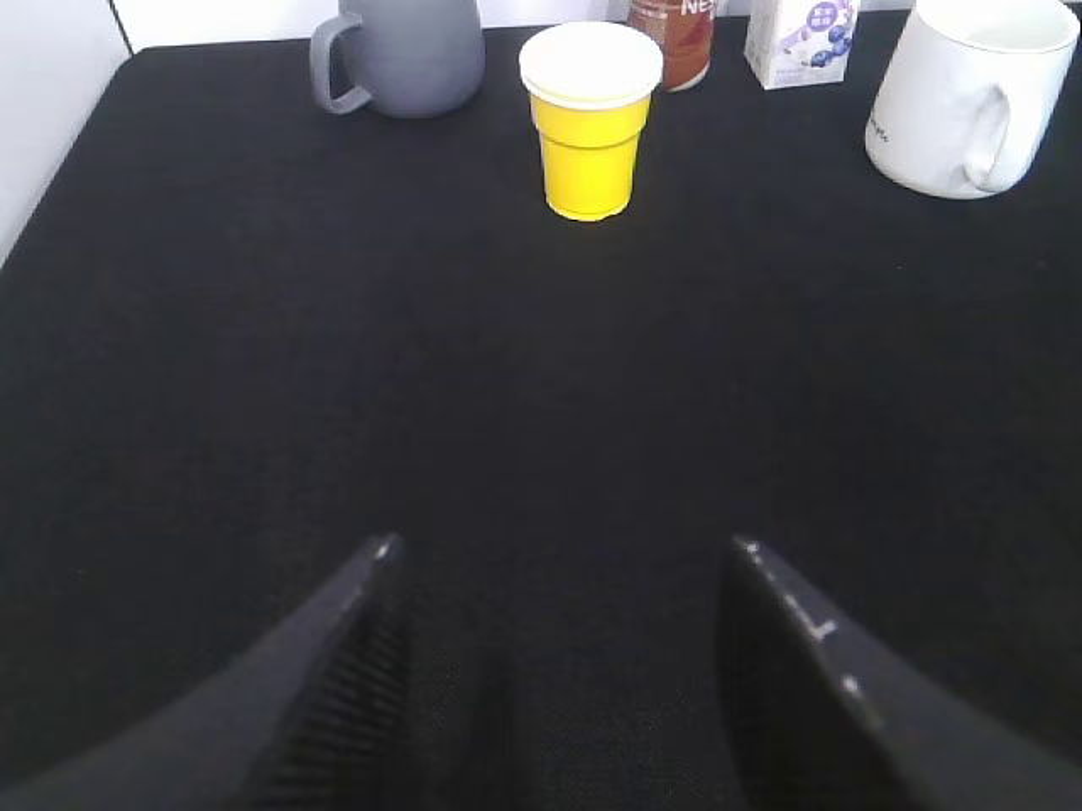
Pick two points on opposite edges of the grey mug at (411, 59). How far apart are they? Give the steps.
Real size ≈ 11.0 cm
Edge pixels: (310, 59), (484, 59)
Apparent size = 484 − 310 = 174 px
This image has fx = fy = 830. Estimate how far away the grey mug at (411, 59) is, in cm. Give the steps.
Distance = focal length × real size ÷ apparent size = 830 × 11.0 ÷ 174 = 52.5 cm
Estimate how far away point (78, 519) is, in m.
0.334
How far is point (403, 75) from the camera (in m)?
0.506
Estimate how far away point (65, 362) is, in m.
0.393
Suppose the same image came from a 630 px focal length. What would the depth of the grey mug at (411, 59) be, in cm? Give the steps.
Distance = focal length × real size ÷ apparent size = 630 × 11.0 ÷ 174 = 39.8 cm
